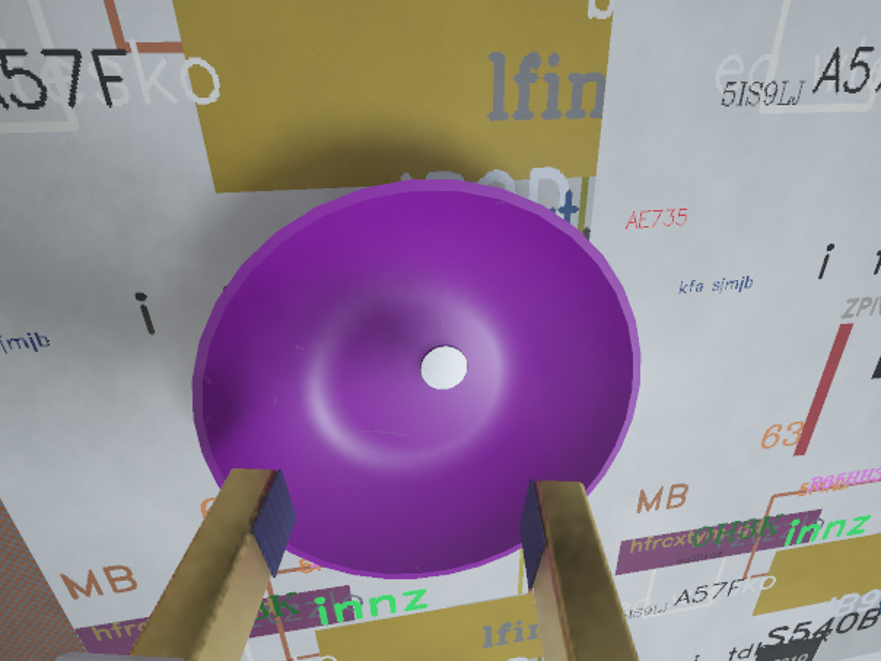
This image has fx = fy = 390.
Which way, and how far, should the hand shift sideways to be centered on the coin?
10 millimetres right

gripper has to go right for the point at (559, 450)?
yes

Q: lateral offset of the point at (169, 336) from the end effector's fingertips.
95 millimetres left

What's the along-axis gap between the gripper tips and the point at (169, 336)?
54 millimetres

Operator check: the bowl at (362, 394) left or right of TCP?
left

How far is it, along the gripper's heading, from the fingertips to the coin?
63 millimetres

gripper pushed 30 millimetres where it points... still short of the bowl?
yes

How far would my fingertips travel in a straight line to get to the point at (45, 326)?
145 millimetres

